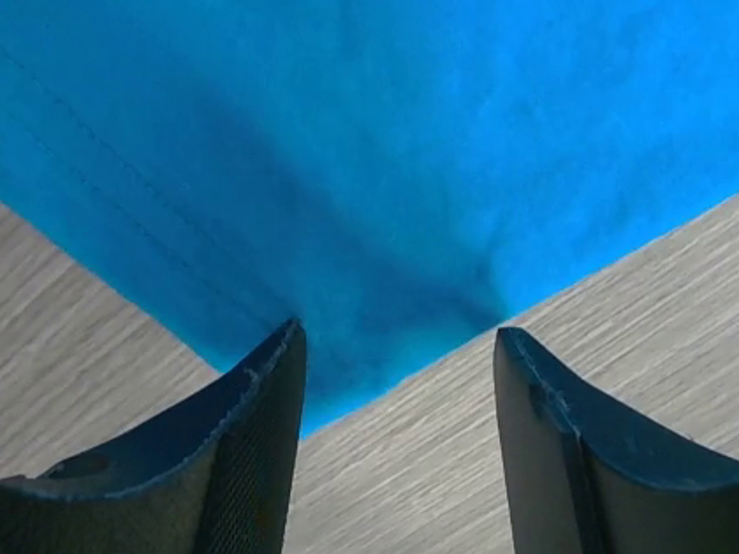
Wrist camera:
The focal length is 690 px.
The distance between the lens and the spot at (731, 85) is 128 millimeters.
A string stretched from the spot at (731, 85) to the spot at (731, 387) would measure 97 millimeters.
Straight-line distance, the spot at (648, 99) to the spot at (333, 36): 61 millimeters.
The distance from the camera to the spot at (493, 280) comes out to 150 millimeters.
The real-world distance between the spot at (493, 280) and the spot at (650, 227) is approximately 37 millimeters.
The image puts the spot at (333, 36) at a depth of 115 millimeters.
